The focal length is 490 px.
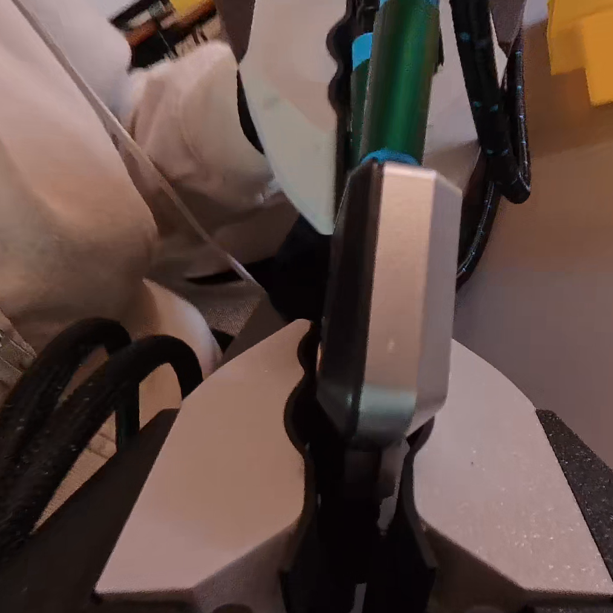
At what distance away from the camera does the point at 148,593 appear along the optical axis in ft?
0.203

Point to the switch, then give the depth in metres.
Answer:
(401, 277), 0.066 metres

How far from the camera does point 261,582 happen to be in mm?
66

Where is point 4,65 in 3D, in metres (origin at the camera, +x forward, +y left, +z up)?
(0.267, 0.139, 0.110)

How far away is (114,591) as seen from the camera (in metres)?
0.063

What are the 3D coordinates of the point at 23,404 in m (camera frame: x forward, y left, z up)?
(0.091, 0.048, -0.019)

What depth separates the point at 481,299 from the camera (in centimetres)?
21.8

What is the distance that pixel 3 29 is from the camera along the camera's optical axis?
0.277 metres

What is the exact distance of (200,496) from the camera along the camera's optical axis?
7.5cm

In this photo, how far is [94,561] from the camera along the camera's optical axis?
67 mm

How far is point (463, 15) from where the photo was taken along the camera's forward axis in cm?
8.9
